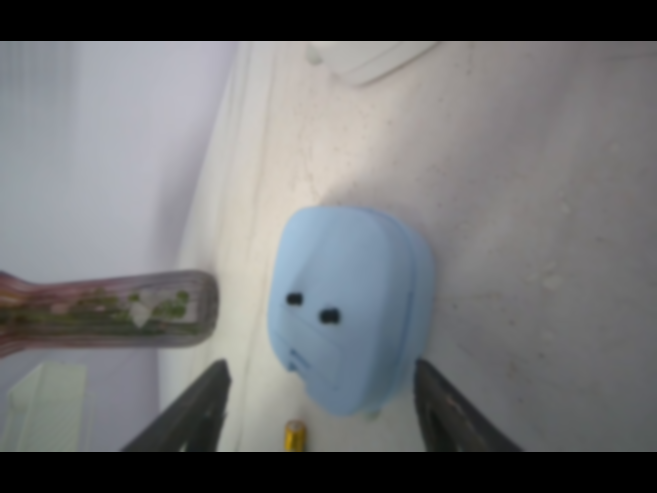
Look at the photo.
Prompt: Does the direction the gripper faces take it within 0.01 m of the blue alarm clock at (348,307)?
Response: no

